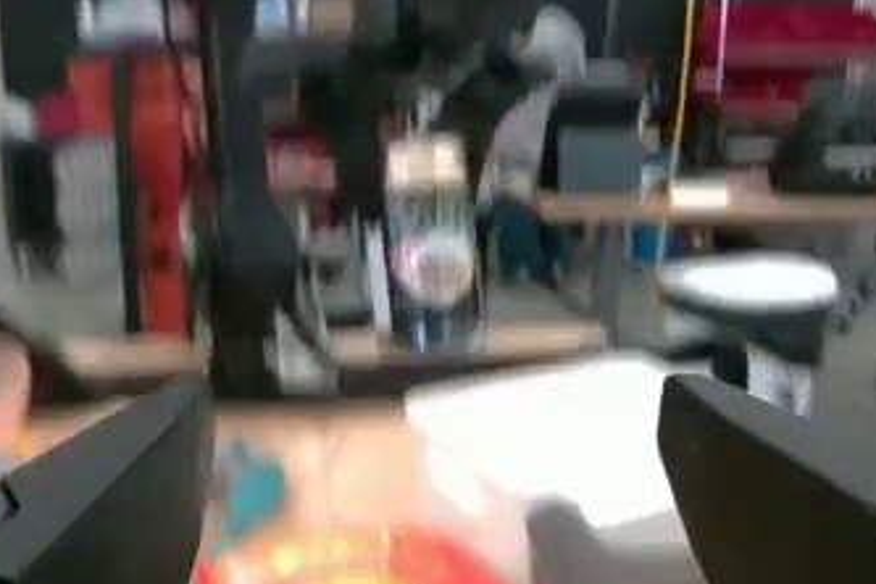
### you're the gripper. is the gold lid near [427, 156] less than 800 millimetres from your fingertips?
yes

